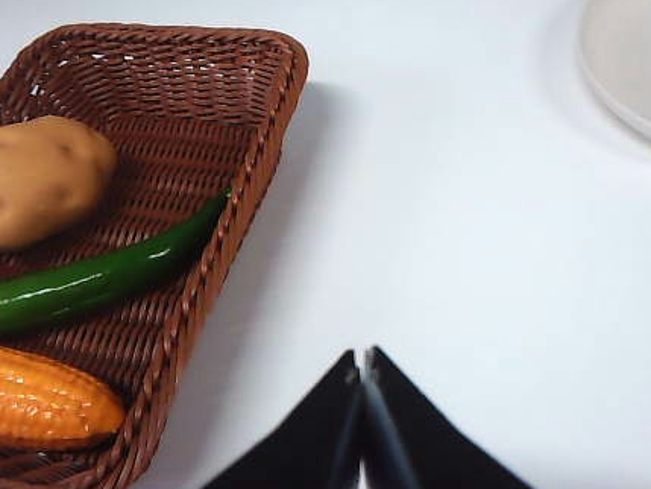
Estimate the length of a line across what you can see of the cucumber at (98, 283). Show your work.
Actual span ≈ 2.6 cm
Edge pixels: (88, 257), (106, 305)
Span in pixels = √((106 − 88)² + (305 − 257)²) = 51 px
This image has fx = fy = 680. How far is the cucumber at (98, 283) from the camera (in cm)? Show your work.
Depth = focal length × actual span / span in pixels = 680 × 2.6 / 51 = 34.7 cm
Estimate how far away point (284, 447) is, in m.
0.09
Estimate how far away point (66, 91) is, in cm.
44.3
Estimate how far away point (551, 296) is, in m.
0.35
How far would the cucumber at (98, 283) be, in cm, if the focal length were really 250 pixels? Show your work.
Depth = focal length × actual span / span in pixels = 250 × 2.6 / 51 = 12.7 cm
